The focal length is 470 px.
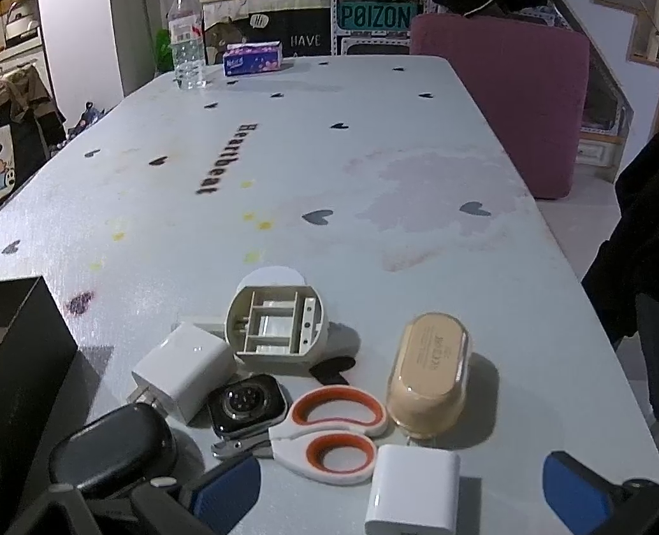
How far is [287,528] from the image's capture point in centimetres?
20.9

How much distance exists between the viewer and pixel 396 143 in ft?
1.911

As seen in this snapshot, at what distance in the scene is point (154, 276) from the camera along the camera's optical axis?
389 millimetres

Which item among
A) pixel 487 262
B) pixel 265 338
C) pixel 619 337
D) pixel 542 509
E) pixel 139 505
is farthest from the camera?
pixel 619 337

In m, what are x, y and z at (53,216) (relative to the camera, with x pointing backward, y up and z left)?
(-0.512, 0.073, 0.342)

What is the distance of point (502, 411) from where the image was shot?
0.836 feet

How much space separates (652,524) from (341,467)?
0.634ft

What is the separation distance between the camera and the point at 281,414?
0.840 ft

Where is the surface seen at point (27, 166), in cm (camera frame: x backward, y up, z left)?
(-139.4, 38.8, 106.5)

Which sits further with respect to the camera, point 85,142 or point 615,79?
point 615,79

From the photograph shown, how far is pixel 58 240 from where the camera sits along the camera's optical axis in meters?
0.465

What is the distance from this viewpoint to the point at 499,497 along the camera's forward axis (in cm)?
21.0

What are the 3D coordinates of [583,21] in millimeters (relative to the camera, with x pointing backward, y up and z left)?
(-1647, 1125, -1027)

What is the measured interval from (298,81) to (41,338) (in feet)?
2.377

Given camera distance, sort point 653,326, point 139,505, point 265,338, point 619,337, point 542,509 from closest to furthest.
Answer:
1. point 139,505
2. point 542,509
3. point 265,338
4. point 653,326
5. point 619,337

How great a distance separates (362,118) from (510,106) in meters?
1.290

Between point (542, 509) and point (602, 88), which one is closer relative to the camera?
point (542, 509)

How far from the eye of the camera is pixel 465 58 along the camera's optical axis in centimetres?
163.7

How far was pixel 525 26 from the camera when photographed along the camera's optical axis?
1544 mm

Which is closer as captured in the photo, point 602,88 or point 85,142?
point 85,142

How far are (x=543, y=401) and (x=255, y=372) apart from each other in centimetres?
18.0

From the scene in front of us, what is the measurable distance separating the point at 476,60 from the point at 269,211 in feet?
4.957

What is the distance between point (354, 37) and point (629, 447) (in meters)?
1.976
